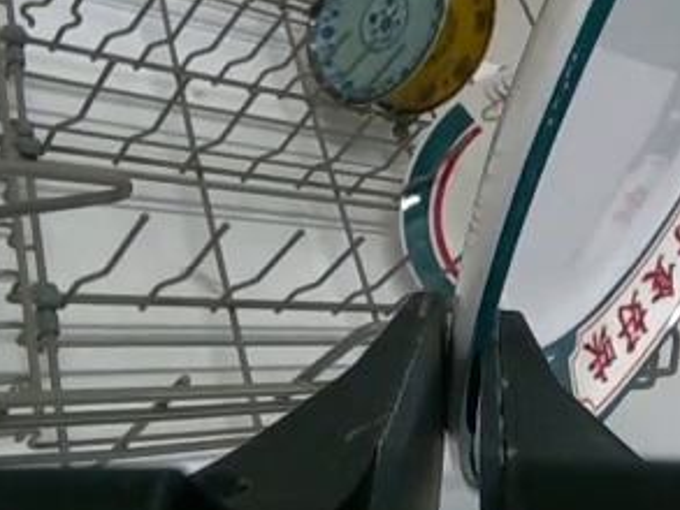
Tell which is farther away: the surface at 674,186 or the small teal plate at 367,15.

small teal plate at 367,15

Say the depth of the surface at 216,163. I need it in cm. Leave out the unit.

66.4

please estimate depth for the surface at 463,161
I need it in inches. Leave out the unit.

27.3

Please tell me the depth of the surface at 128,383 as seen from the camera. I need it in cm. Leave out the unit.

54.0

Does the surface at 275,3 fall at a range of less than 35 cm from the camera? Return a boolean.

False

